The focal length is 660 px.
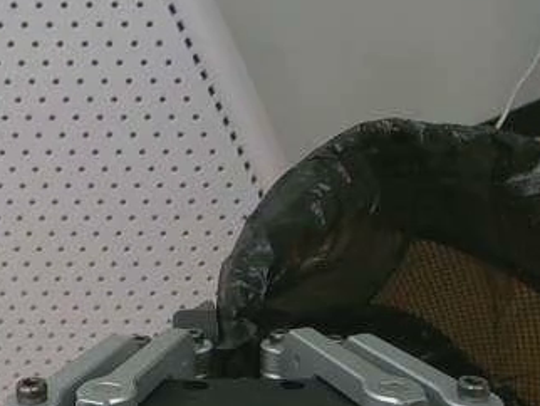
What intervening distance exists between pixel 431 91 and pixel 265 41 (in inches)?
10.99

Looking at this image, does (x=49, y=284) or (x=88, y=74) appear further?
(x=49, y=284)

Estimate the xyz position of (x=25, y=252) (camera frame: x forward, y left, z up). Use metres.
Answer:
(0.557, 0.212, -0.043)

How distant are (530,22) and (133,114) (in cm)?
76.3

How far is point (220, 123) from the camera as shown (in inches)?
20.91

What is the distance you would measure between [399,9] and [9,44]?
0.69m

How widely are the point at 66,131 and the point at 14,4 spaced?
0.11 m

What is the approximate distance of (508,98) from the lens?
1096 millimetres

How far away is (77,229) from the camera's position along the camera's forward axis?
553 millimetres

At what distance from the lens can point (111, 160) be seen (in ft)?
1.74

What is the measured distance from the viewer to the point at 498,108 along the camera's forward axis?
3.613 feet

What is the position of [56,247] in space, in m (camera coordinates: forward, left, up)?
(0.558, 0.185, -0.039)

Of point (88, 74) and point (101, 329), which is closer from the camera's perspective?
point (88, 74)

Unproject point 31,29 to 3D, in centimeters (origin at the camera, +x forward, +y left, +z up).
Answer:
(48.3, 18.3, 13.3)

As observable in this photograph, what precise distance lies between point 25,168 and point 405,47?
69.9 centimetres

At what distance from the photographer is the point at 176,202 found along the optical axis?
0.55 metres

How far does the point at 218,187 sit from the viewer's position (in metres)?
0.55

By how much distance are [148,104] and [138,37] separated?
0.176 feet

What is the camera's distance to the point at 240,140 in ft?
1.79

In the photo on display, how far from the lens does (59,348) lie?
599 mm
